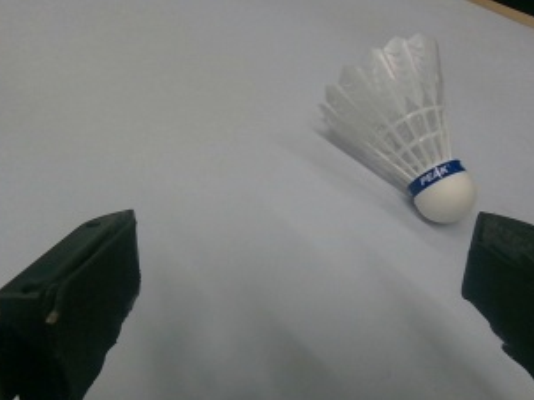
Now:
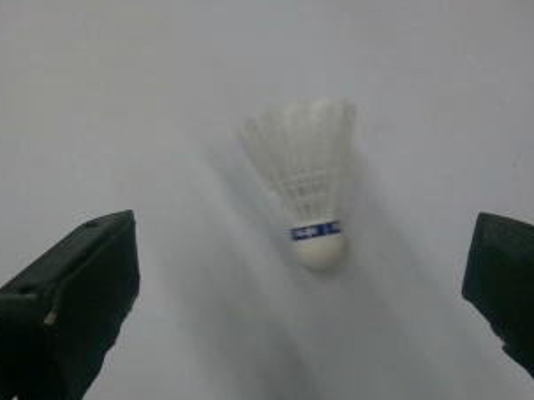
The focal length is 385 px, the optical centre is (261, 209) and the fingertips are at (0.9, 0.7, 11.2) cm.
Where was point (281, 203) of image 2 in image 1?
[388, 161]
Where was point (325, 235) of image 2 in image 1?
[455, 173]
